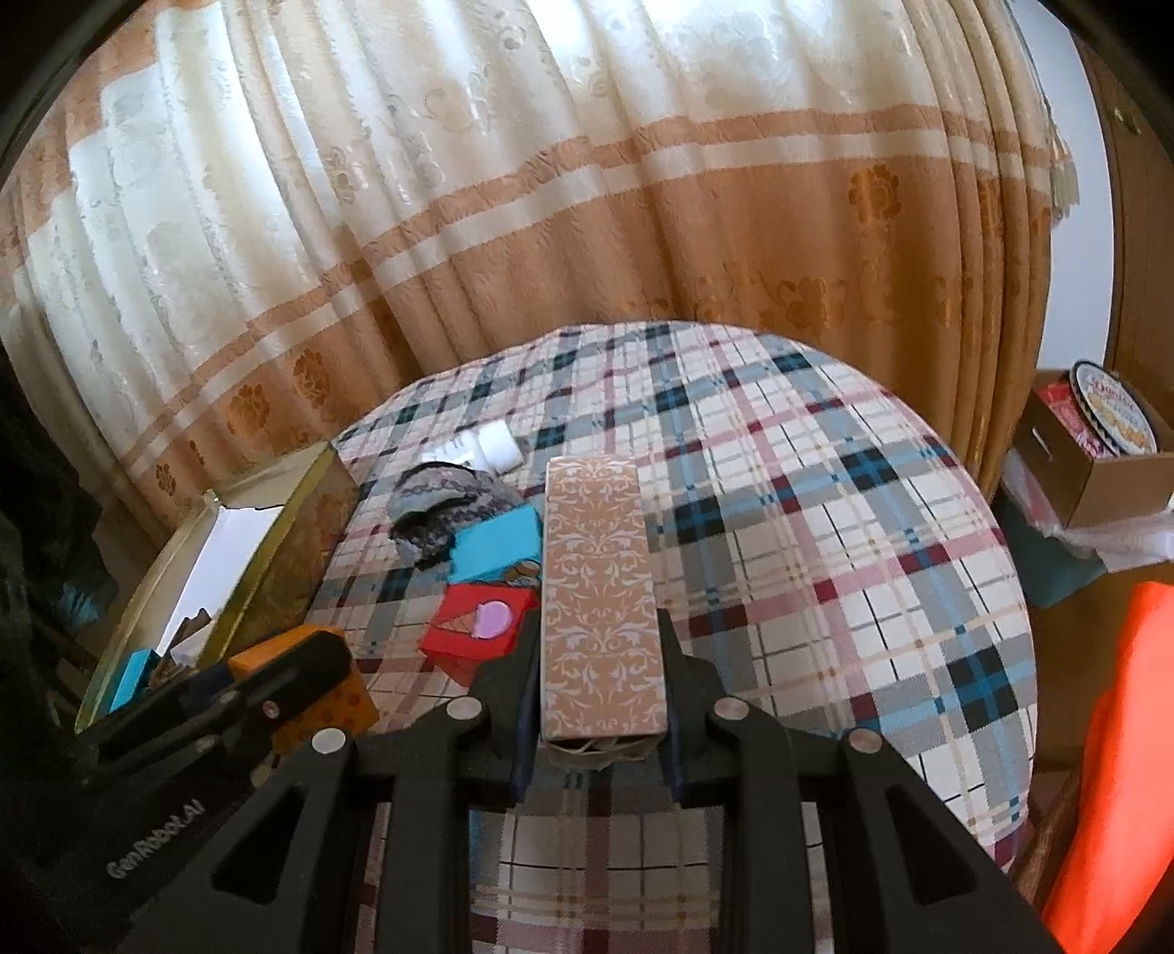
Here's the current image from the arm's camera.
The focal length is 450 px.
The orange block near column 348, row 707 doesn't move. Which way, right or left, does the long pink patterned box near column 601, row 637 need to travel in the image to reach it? left
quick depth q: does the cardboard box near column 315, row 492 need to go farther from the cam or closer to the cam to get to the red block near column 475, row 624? closer
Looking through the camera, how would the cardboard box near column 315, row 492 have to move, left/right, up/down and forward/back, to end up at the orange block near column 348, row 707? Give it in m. 0.109 right, 0.079 down, 0.145 back
